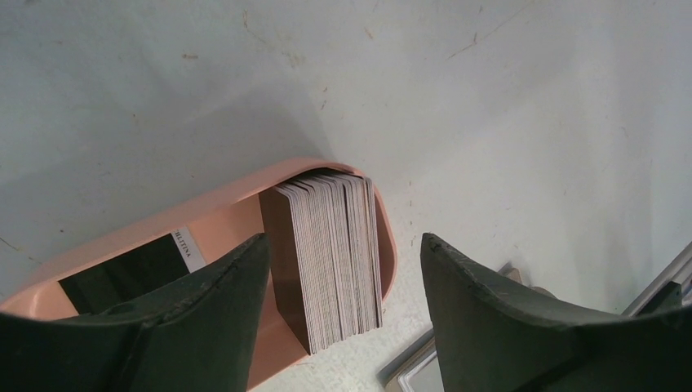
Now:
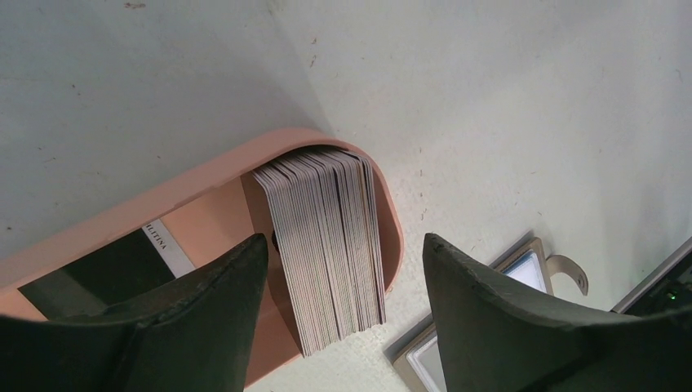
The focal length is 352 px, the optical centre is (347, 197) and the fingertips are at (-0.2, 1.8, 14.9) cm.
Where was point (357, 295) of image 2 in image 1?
[358, 298]
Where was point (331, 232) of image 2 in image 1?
[339, 239]
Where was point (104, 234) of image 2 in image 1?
[137, 238]
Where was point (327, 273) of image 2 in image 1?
[334, 275]
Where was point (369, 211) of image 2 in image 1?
[370, 221]
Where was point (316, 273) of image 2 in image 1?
[324, 275]
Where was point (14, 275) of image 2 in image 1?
[56, 270]
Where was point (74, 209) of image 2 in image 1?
[117, 216]
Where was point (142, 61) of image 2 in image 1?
[189, 99]
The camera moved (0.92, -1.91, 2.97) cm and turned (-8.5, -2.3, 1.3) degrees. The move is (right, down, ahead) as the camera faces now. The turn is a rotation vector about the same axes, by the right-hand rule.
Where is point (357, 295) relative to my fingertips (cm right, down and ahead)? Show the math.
Match in image 1: (358, 298)
Lens distortion: small
Without the rotation = (358, 298) rotated by (8.5, 2.3, -1.3) degrees = (373, 243)
Parallax in y = 243 - 295 = -52 px
Pixels from centre = 243 - 197 = 46 px
Depth = (focal length * move down - pixels from centre * move ahead) / parallax = (352 * (-1.91) - 46 * 2.97) / (-52) = (-672.32 - 136.62) / (-52) = -808.94 / (-52) = 15.6 cm
Right of the camera = (x - centre x) * depth / focal length = (357 - 347) * 15.6 / 352 = 0.4 cm
Down from the camera = (y - centre y) * depth / focal length = (295 - 197) * 15.6 / 352 = 4.3 cm
From the fingertips = (right, down, depth) - fingertips = (0.4, 4.3, 15.6) - (-0.2, 1.8, 14.9) = (0.6, 2.5, 0.7) cm
Between the fingers? no
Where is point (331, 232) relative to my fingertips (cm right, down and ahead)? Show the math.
Match in image 1: (339, 239)
Lens distortion: small
Without the rotation = (339, 239) rotated by (8.5, 2.3, -1.3) degrees = (354, 187)
Parallax in y = 187 - 232 = -45 px
Pixels from centre = 187 - 197 = -10 px
Depth = (focal length * move down - pixels from centre * move ahead) / parallax = (352 * (-1.91) - (-10) * 2.97) / (-45) = (-672.32 - (-29.7)) / (-45) = -642.62 / (-45) = 14.3 cm
Right of the camera = (x - centre x) * depth / focal length = (331 - 347) * 14.3 / 352 = -0.7 cm
Down from the camera = (y - centre y) * depth / focal length = (232 - 197) * 14.3 / 352 = 1.4 cm
From the fingertips = (right, down, depth) - fingertips = (-0.7, 1.4, 14.3) - (-0.2, 1.8, 14.9) = (-0.5, -0.4, -0.6) cm
Between the fingers? yes
